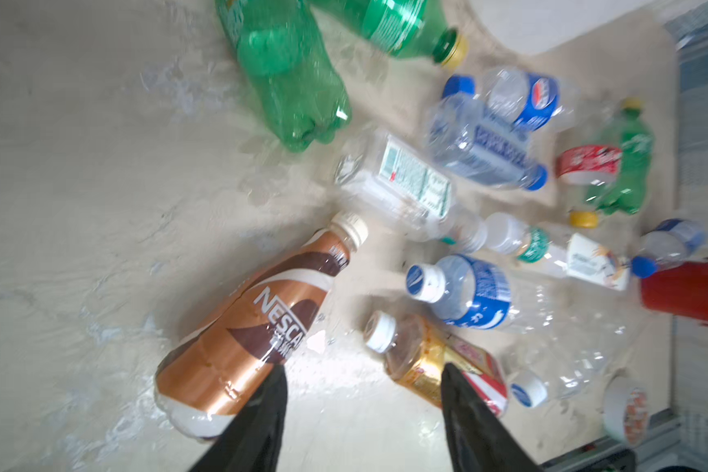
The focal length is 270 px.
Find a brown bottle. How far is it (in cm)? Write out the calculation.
Position in the image: (222, 361)
Opposite edges: (233, 292), (296, 348)
Size in pixels = sqrt((296 - 233)^2 + (348 - 292)^2) = 84 px
Actual size ≈ 5.3 cm
Distance from the camera = focal length * actual size / size in pixels = 270 * 5.3 / 84 = 17.0 cm
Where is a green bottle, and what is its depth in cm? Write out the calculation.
Position in the image: (271, 29)
Opposite edges: (246, 74), (321, 40)
Size in pixels = sqrt((321 - 246)^2 + (74 - 40)^2) = 82 px
Actual size ≈ 5.5 cm
Distance from the camera = focal length * actual size / size in pixels = 270 * 5.5 / 82 = 18.1 cm
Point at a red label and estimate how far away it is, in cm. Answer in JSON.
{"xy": [592, 157], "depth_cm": 34.1}
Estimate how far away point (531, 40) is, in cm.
32.2
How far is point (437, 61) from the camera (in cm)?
26.4
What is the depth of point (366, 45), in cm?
26.2
